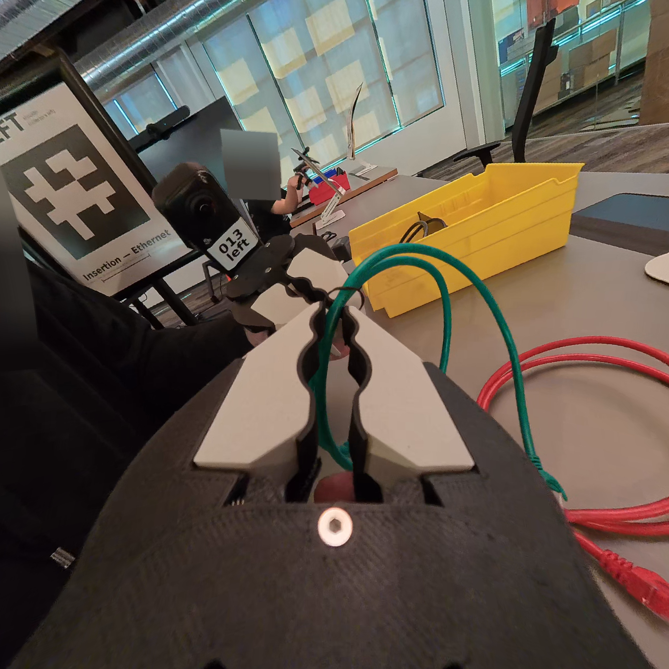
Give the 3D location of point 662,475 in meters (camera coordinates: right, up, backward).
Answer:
(0.202, -0.087, -0.173)

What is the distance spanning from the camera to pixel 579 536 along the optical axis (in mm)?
160

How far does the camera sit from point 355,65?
3.985 m

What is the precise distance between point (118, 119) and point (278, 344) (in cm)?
580.2

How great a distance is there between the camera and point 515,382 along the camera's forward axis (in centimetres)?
22.3

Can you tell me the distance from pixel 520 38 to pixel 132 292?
567.4 centimetres

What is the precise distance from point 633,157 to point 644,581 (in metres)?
3.148

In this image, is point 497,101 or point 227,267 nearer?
point 227,267

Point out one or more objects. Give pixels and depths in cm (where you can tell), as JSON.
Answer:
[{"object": "yellow bin", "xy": [470, 253], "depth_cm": 38.4}, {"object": "red ethernet cord", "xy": [579, 358]}, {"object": "green plug", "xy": [550, 485]}, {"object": "sign board", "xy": [72, 202], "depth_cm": 46.3}, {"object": "coiled green ethernet cord", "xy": [448, 325]}]

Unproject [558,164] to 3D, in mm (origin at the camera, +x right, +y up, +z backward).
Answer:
(289, 219, -362)

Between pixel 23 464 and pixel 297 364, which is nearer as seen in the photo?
pixel 297 364

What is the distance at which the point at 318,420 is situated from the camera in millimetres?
144

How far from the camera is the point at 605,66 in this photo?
11.774 feet

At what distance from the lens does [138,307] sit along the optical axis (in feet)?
9.686

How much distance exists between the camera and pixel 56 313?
31.0cm

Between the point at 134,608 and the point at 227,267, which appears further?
the point at 227,267

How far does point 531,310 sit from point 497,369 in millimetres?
99

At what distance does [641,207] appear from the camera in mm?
390
